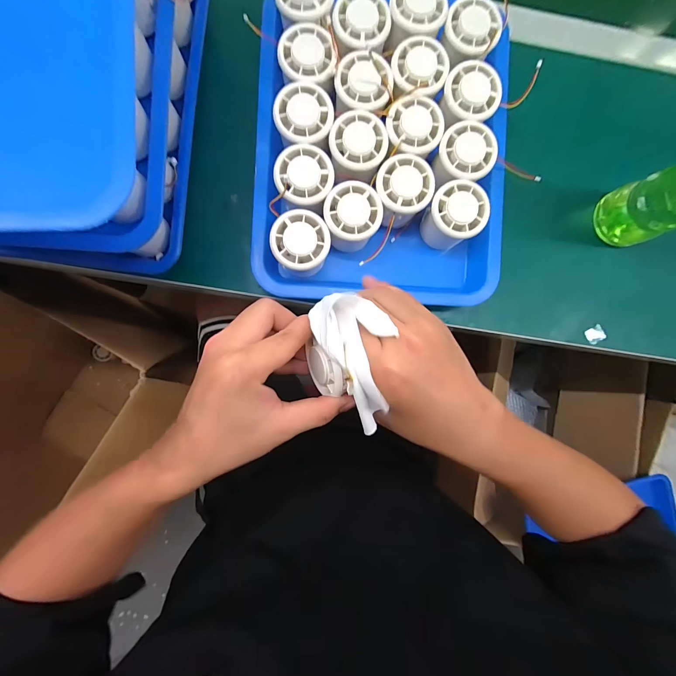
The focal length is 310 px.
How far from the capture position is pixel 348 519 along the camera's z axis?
0.35 metres

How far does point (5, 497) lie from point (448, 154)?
134.6 centimetres

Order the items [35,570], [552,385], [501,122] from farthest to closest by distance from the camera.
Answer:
[552,385] → [501,122] → [35,570]

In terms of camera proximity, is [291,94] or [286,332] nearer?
[286,332]

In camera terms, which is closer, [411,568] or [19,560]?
[19,560]

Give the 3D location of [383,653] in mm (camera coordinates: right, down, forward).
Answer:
(43, 296, 291)

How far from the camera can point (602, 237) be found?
0.37 m

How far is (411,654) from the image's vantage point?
0.29 m

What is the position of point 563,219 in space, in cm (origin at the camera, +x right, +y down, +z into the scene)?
(27.7, -14.5, 38.2)

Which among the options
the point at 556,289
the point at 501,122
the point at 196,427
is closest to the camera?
the point at 196,427

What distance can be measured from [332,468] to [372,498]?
0.06 m

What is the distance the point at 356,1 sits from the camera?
302 mm

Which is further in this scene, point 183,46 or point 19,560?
point 183,46

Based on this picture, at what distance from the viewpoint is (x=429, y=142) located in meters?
0.31

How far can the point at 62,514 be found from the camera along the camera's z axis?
0.771 feet

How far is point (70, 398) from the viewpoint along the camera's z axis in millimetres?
1010

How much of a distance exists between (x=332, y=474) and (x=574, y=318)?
1.128 feet

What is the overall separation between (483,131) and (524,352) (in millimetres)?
923

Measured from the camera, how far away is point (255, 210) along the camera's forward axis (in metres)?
0.32

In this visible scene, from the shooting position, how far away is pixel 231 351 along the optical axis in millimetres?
194

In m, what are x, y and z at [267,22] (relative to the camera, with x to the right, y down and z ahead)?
(-0.073, -0.323, 0.319)

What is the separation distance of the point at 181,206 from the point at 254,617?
14.42 inches

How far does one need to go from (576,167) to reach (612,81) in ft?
0.27
